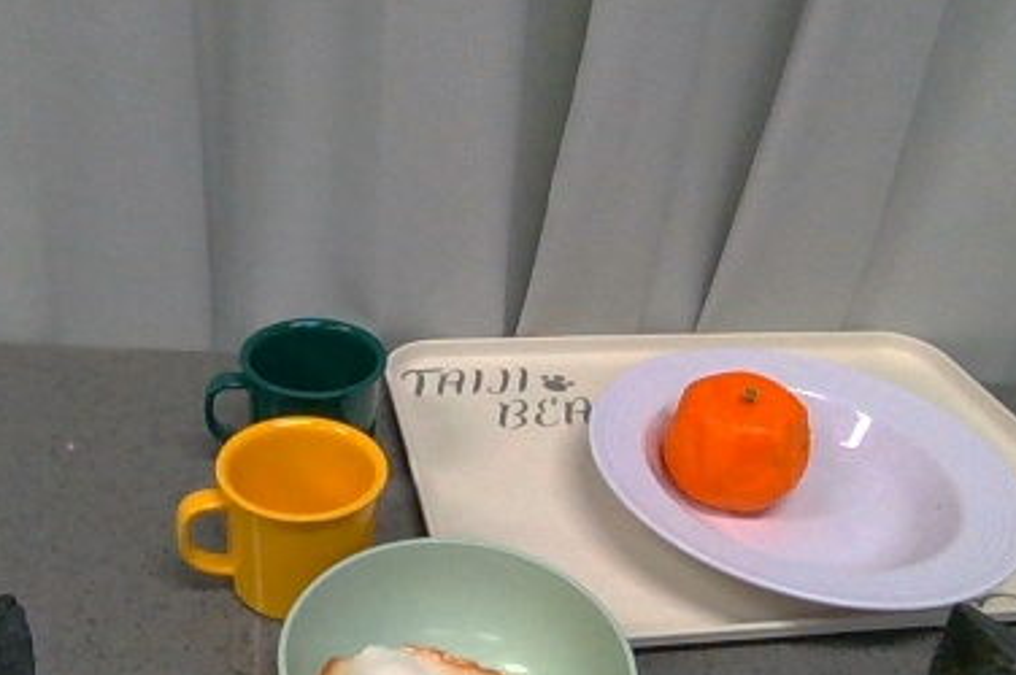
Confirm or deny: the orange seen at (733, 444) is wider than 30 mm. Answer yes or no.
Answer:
yes
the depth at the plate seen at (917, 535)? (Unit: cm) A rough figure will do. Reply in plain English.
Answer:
The range from the camera to the plate seen at (917, 535) is 57 cm.
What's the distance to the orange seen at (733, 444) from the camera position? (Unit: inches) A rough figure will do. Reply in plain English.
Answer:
The distance between the lens and the orange seen at (733, 444) is 21 in.
